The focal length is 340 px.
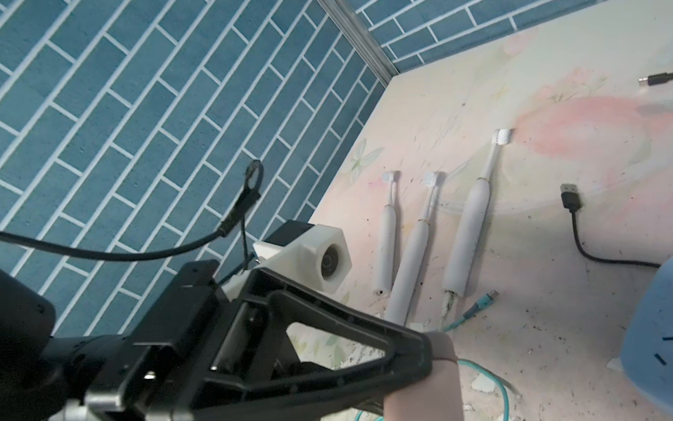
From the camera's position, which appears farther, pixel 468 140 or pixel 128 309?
pixel 128 309

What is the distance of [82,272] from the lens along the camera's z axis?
1.914 ft

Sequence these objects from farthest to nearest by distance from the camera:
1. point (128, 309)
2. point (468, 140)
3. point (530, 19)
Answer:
point (128, 309)
point (530, 19)
point (468, 140)

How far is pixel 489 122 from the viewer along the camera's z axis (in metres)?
0.463

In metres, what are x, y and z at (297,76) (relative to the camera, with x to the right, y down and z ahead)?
(-0.073, -0.244, 0.727)

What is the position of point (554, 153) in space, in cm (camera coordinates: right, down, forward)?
(23.2, -5.5, 35.6)

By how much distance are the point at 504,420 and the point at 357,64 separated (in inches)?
27.94

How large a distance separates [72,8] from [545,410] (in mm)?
742

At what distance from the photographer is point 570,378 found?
231 mm

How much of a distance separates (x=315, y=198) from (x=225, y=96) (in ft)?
0.825

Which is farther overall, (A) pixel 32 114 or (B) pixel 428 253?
(A) pixel 32 114

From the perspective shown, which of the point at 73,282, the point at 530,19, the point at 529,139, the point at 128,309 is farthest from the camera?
the point at 128,309

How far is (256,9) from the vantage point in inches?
26.78

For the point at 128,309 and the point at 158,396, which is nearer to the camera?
the point at 158,396

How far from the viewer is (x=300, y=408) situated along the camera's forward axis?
111 mm

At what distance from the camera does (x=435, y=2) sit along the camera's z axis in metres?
0.617

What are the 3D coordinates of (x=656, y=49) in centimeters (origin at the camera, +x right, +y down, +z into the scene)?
(32.1, -15.0, 33.8)

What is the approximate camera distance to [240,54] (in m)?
0.671

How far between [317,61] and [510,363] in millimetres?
649

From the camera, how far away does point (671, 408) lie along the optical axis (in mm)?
168

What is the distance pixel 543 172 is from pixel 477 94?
0.678ft

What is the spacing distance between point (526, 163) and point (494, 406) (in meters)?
0.246

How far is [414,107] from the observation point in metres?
0.648
